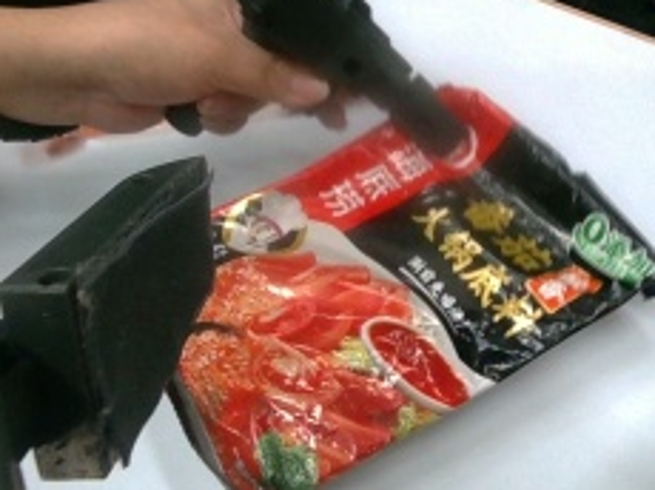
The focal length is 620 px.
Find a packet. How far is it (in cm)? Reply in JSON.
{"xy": [414, 269], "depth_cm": 28.3}
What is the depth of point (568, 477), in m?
0.235
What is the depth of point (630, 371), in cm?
26.9
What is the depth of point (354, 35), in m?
0.273
